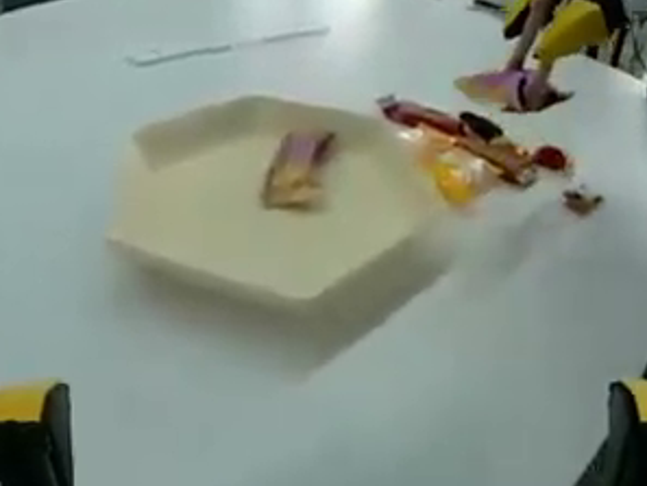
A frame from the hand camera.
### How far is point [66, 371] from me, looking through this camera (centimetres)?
19.8 centimetres.

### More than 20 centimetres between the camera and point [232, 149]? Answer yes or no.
Yes.

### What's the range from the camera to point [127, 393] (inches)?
7.7 inches.

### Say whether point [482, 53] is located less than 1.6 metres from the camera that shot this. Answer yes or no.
Yes.

